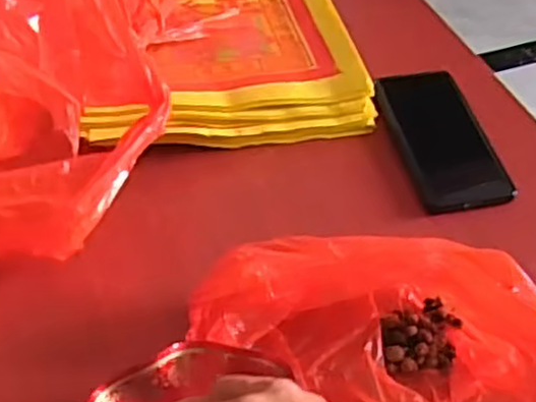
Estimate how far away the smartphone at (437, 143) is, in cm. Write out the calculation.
Opposite edges: (407, 74), (475, 209)
Real size across the view ≈ 12.5 cm
Size in the image = √((475 − 407)² + (209 − 74)²) = 151 px
Focal length ≈ 710 px
Distance = focal length × real size / size in the image = 710 × 12.5 / 151 = 58.8 cm
